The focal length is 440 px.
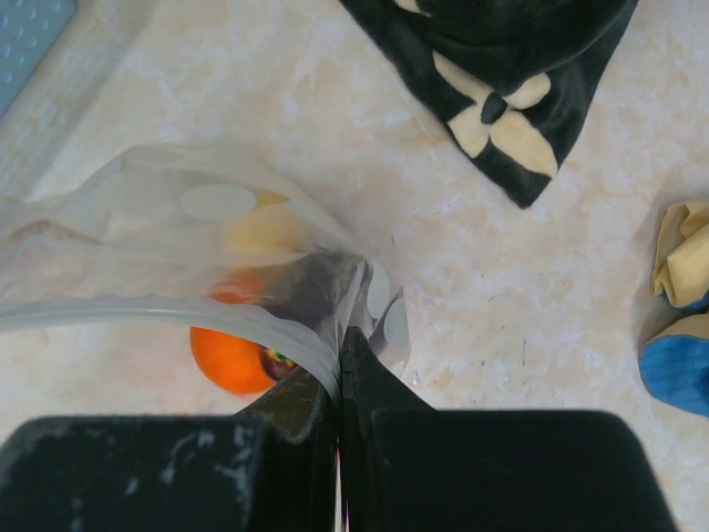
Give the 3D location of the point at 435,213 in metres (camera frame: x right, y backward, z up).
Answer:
(0.068, -0.361, 0.047)

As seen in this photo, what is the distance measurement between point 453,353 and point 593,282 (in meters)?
0.142

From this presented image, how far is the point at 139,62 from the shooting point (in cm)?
32.4

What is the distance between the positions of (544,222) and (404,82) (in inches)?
6.61

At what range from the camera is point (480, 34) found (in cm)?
30.1

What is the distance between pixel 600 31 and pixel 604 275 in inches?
7.90

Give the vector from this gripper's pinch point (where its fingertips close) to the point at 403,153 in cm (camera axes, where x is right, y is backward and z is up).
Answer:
(4.4, -20.6, 11.5)

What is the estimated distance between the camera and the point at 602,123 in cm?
37.8

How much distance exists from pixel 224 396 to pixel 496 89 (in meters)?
0.318

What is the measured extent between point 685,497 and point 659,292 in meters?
0.201

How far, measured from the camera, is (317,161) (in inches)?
13.62

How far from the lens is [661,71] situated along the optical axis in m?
0.383

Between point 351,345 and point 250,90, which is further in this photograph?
point 250,90

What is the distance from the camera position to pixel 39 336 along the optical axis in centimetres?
32.4

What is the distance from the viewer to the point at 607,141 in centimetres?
37.9

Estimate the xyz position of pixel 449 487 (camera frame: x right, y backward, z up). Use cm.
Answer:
(0.7, -3.1, -1.5)

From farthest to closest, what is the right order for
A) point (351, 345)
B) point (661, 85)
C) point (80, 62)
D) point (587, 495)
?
point (661, 85)
point (80, 62)
point (351, 345)
point (587, 495)

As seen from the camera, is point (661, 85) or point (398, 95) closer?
point (398, 95)

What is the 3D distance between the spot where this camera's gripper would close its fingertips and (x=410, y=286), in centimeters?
21.8

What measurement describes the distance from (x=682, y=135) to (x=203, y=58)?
0.420 m

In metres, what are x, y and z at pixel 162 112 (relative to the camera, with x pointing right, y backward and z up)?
(-0.146, -0.328, 0.120)

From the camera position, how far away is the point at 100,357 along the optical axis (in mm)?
330

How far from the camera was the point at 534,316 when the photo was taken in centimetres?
37.8

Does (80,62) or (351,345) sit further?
(80,62)

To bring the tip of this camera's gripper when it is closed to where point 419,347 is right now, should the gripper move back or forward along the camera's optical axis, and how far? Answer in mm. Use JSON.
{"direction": "forward", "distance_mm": 216}

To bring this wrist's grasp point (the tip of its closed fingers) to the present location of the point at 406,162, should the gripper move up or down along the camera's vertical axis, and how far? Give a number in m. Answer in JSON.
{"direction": "up", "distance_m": 0.108}

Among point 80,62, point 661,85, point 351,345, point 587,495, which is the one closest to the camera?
point 587,495
